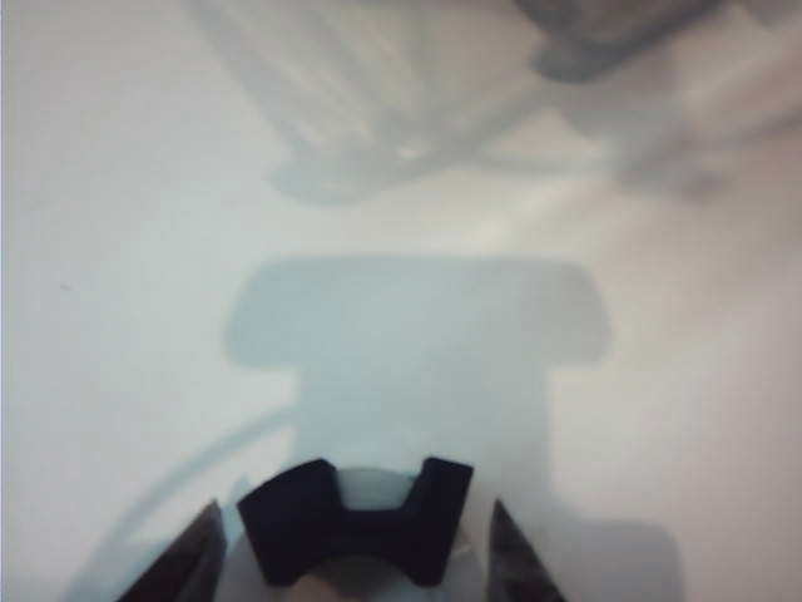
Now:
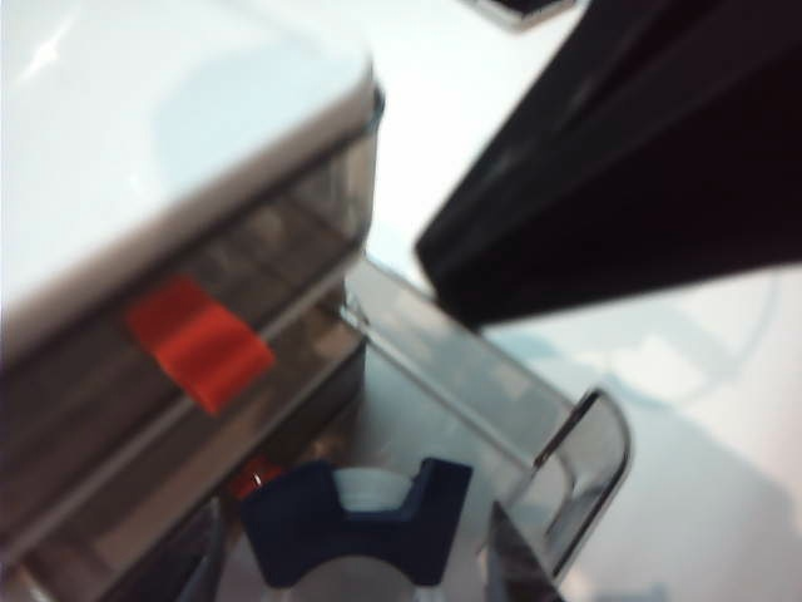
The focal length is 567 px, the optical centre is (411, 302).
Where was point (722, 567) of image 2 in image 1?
out of view
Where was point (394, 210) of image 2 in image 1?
out of view
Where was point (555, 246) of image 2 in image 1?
moved
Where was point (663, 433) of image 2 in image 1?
out of view
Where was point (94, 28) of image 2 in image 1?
out of view
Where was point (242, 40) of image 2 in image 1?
out of view
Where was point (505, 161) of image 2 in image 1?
moved
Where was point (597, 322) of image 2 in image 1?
out of view
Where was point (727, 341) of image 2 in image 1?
out of view
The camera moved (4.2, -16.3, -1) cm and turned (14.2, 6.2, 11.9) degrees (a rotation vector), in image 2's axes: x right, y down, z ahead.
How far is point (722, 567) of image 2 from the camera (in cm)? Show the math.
In image 1: out of view, so can't triangulate
Estimated depth ≈ 21.5 cm
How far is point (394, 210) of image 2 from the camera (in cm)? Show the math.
In image 1: out of view, so can't triangulate
Estimated depth ≈ 30.6 cm
